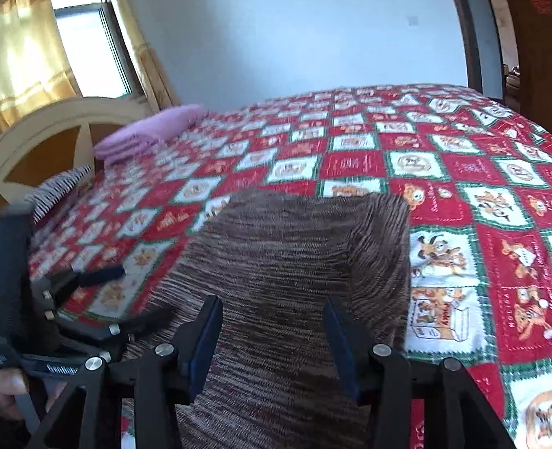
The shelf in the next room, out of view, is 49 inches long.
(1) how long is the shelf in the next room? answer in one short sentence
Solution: The shelf in the next room is 49 inches long.
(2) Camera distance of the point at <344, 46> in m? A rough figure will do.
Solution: 1.5
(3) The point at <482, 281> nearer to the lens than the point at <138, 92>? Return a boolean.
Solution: true
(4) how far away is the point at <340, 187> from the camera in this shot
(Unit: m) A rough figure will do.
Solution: 0.3
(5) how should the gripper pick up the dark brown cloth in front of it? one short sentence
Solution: Pinch a loose edge gently and lift slowly so it doesn't snag the bedspread underneath.
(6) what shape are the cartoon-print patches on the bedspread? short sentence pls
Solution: The patches are roughly square.
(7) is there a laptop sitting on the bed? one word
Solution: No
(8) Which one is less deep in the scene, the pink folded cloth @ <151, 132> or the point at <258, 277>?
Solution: point at <258, 277>
